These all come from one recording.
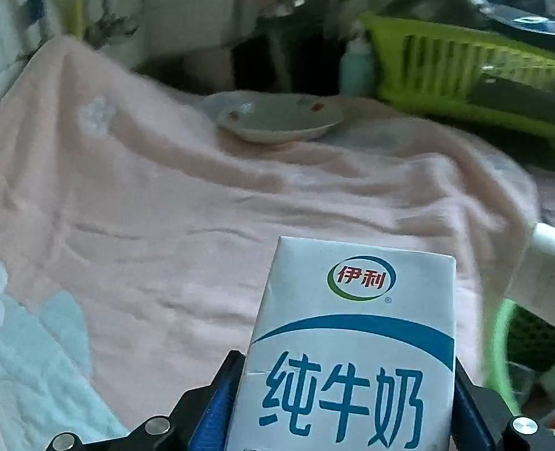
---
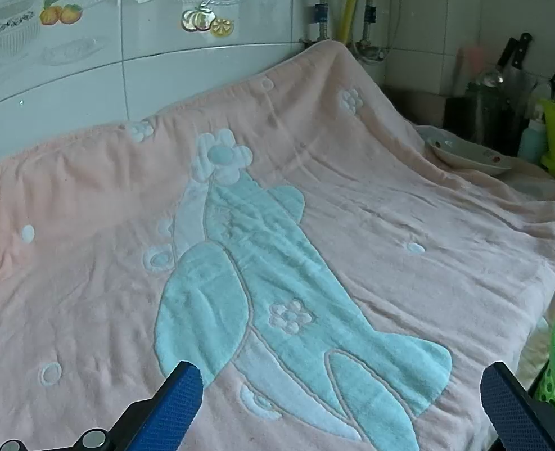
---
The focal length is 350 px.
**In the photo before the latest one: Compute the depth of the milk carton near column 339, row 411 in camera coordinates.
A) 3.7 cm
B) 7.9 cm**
B

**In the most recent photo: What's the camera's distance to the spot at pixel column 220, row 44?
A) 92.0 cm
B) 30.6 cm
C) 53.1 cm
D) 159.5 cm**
C

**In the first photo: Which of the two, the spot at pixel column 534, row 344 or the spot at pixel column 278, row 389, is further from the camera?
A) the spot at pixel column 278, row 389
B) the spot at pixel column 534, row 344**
B

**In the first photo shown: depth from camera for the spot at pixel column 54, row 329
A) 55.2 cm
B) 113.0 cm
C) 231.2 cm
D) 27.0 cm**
D

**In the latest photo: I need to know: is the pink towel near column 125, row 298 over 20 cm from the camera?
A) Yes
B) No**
A

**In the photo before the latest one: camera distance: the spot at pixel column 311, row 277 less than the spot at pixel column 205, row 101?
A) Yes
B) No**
A

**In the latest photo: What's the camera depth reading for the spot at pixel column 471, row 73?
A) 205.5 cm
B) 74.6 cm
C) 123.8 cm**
B

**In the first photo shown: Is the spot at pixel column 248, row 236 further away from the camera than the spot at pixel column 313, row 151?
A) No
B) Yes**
A

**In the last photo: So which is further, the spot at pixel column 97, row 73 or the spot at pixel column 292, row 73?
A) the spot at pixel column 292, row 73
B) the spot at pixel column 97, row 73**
A

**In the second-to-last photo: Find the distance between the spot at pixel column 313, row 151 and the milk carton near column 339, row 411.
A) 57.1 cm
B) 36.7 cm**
B

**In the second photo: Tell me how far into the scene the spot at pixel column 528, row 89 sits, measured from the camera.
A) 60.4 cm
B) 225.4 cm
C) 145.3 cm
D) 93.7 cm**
A

